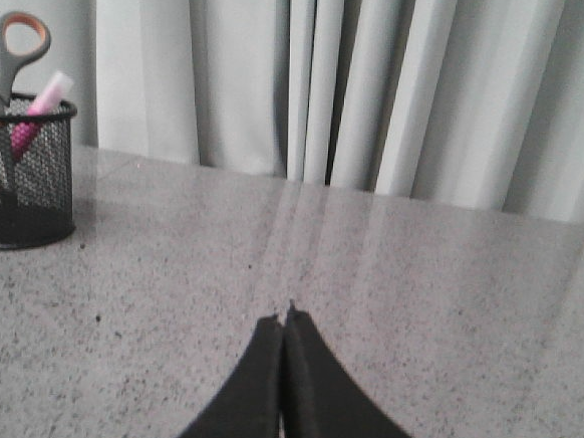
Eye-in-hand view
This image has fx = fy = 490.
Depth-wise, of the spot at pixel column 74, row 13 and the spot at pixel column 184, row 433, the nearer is the spot at pixel column 184, row 433.
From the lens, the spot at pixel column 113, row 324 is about 27.9 centimeters away.
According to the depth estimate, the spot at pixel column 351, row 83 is 60.6 centimeters from the camera.
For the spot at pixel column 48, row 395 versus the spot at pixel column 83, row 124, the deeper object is the spot at pixel column 83, row 124.
